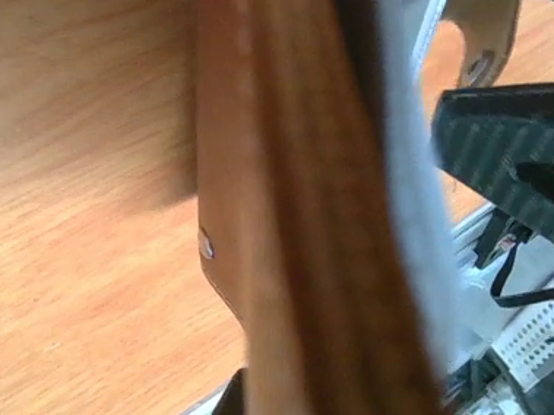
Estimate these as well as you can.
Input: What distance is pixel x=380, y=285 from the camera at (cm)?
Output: 7.2 centimeters
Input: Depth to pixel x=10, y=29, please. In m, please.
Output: 0.085 meters
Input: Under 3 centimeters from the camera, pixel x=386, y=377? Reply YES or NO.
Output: NO
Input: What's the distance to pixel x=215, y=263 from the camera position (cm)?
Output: 13.5 centimeters
